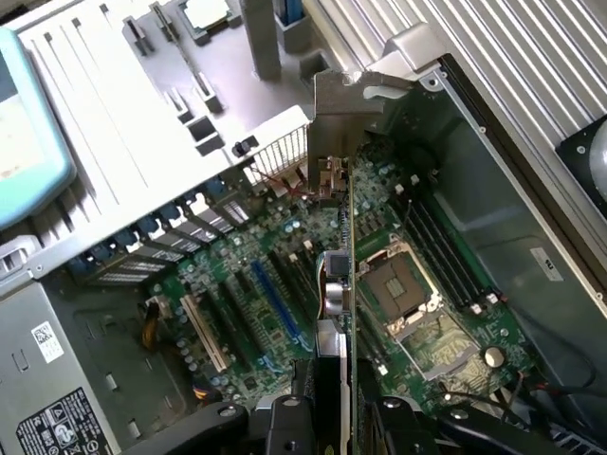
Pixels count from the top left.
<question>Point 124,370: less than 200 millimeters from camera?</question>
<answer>No</answer>
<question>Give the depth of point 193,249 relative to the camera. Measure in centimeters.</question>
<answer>About 40.1 centimeters</answer>
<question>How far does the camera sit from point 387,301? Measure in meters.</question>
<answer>About 0.396 meters</answer>
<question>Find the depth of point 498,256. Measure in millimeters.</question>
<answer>About 356 millimeters</answer>
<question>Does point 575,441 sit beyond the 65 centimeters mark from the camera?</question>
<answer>No</answer>
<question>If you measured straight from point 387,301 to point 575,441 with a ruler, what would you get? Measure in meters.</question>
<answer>About 0.216 meters</answer>
